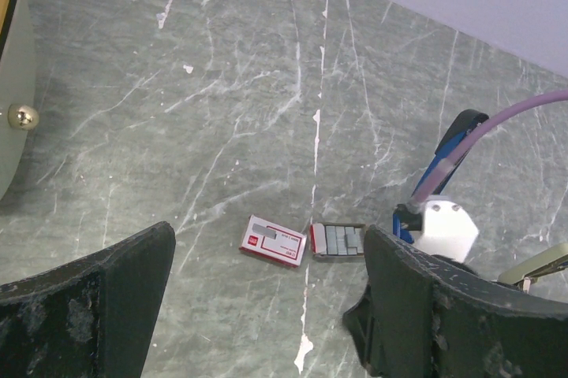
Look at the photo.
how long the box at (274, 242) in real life It's 2.8 in long.
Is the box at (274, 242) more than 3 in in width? nope
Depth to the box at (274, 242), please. Its depth is about 14.7 in.
